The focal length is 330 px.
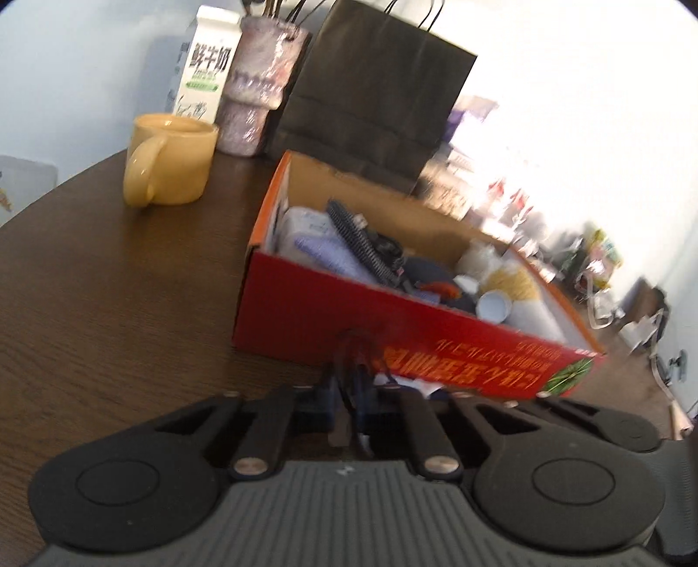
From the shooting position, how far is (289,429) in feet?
0.246

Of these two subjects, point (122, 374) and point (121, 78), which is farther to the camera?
point (121, 78)

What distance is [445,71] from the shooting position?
42.7 centimetres

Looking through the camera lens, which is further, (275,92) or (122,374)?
(275,92)

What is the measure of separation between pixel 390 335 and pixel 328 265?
54mm

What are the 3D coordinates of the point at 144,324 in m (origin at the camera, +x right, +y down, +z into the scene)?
(-0.123, 0.020, 0.170)

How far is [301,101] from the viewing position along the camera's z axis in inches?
17.74

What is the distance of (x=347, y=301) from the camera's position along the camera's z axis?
6.51 inches

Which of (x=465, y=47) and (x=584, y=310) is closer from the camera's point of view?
(x=465, y=47)

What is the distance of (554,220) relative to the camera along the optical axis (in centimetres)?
72.5

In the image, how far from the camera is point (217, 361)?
0.175 m

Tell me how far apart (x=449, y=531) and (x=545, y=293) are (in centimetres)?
37.5

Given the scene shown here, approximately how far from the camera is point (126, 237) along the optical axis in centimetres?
22.5

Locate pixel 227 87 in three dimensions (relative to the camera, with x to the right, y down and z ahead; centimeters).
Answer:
(-18.6, -31.7, 41.0)

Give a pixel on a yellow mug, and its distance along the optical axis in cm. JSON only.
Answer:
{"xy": [170, 165], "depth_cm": 25.8}

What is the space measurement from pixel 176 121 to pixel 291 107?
21.4cm

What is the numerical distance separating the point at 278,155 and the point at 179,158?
25.8cm

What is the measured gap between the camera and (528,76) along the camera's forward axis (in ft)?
1.680
